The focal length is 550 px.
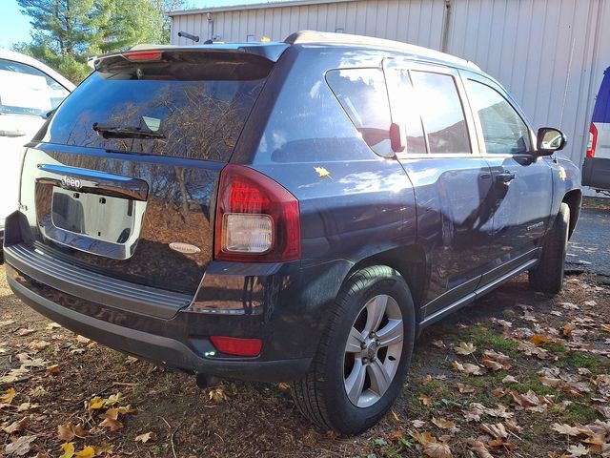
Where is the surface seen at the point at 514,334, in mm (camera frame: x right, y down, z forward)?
(1488, 749, 3891)

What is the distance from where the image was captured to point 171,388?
2904 millimetres

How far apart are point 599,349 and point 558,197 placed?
132 cm

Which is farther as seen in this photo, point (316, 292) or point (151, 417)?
point (151, 417)

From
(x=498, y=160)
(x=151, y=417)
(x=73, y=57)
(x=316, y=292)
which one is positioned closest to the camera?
(x=316, y=292)

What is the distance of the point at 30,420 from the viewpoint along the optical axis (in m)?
2.56

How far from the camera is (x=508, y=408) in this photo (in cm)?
288

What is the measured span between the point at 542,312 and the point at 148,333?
11.3 ft

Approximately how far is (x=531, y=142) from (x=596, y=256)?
292 cm

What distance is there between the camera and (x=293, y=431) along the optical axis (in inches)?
100

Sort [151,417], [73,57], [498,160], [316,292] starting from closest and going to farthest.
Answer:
[316,292], [151,417], [498,160], [73,57]

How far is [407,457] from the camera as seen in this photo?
243 cm

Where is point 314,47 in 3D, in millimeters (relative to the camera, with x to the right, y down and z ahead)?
(40, -799, 2408)

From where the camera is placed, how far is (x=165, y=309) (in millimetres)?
2016

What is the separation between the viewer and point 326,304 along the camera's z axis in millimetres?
2156

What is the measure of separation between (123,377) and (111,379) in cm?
6

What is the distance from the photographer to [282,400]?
2.80m

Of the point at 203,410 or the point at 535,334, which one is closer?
the point at 203,410

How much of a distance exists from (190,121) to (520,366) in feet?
8.20

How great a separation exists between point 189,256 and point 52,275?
749 mm

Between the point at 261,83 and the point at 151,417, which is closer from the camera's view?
the point at 261,83

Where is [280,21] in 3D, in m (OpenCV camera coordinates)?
(-0.68, -5.83, 15.38)

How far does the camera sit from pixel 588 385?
3.17m
